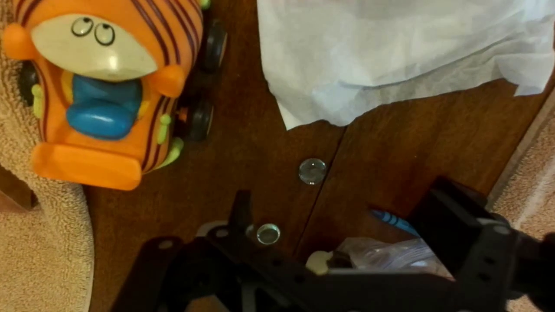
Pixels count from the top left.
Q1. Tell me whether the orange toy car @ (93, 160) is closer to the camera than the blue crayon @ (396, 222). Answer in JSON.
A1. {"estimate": true}

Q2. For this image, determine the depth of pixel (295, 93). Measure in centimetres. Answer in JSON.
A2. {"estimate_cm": 19.8}

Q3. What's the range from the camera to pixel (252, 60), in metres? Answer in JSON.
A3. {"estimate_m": 0.200}

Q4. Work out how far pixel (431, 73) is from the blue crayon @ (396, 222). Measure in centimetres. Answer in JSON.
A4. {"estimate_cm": 11.8}

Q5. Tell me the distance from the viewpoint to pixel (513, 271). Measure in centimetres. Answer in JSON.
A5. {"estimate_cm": 8.9}

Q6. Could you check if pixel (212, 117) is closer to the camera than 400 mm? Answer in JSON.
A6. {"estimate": true}

